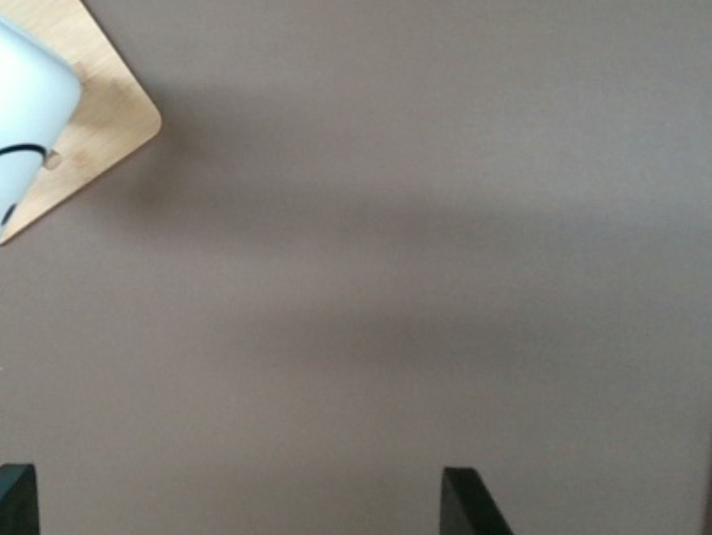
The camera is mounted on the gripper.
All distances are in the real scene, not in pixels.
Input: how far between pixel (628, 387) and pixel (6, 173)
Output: about 49.6 cm
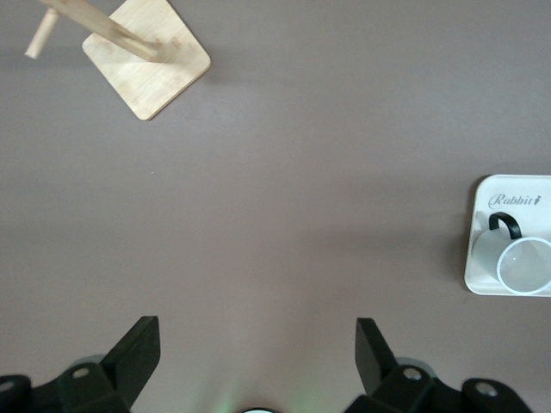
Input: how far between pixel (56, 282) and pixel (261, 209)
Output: about 43.2 cm
